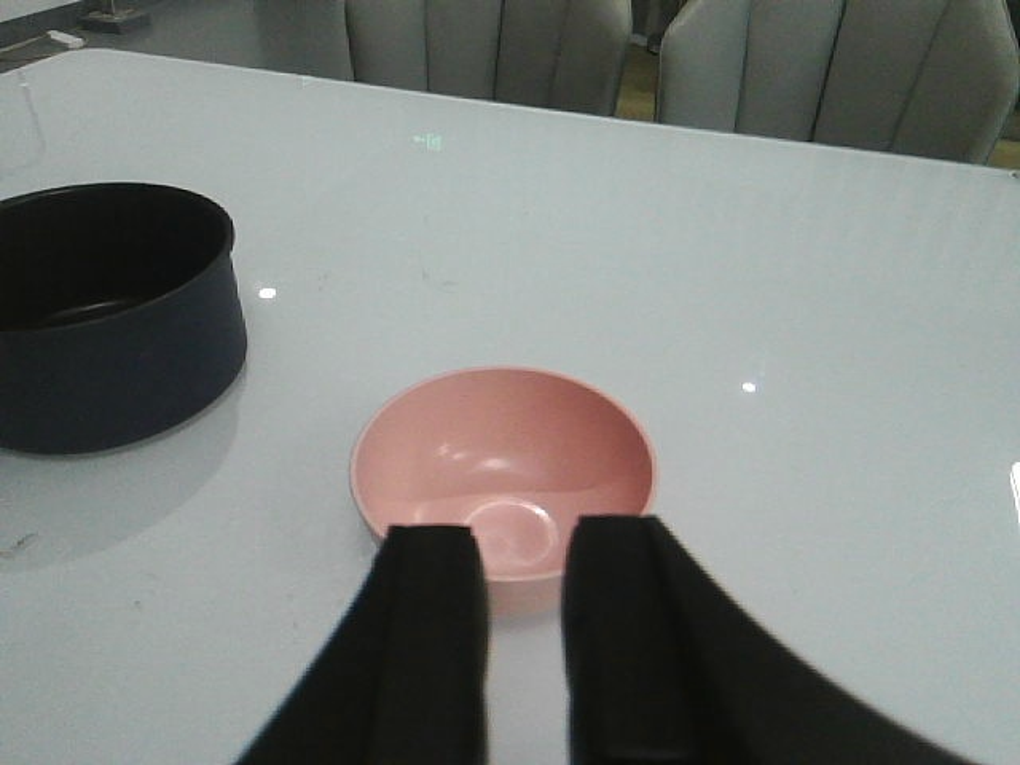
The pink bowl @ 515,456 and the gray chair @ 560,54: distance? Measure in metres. 1.031
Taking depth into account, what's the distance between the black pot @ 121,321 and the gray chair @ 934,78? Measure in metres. 1.106
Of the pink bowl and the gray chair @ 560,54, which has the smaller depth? pink bowl
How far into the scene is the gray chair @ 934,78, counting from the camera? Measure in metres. 1.082
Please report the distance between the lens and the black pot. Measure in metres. 0.381
